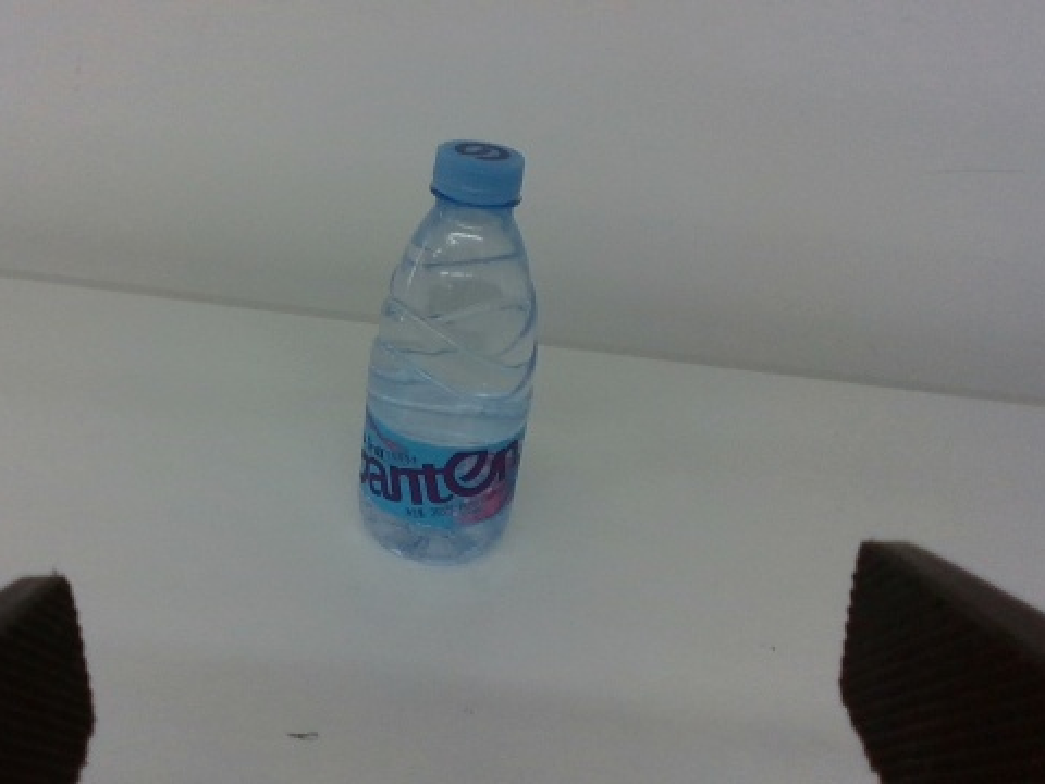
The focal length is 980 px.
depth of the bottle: 13.6 inches
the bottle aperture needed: 2.3 inches
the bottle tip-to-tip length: 6.3 inches
